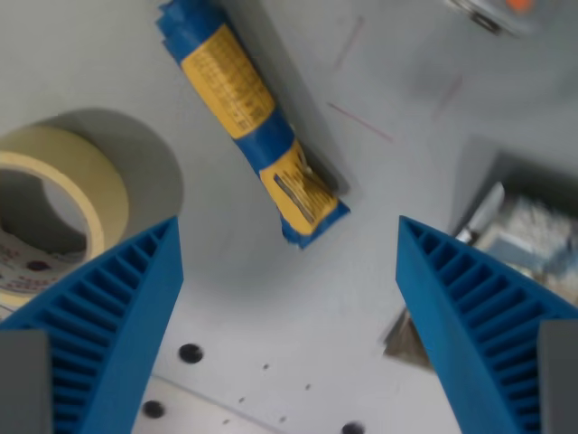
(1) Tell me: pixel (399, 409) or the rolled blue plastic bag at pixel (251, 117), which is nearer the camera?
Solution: The rolled blue plastic bag at pixel (251, 117)
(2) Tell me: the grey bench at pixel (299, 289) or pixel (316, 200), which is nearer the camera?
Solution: Pixel (316, 200)
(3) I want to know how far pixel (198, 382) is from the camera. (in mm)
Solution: Roughly 406 mm
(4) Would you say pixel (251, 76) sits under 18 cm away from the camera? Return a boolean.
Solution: False
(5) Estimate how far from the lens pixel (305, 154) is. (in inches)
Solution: Roughly 13.1 in
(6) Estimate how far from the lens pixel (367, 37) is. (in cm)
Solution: Roughly 30.4 cm
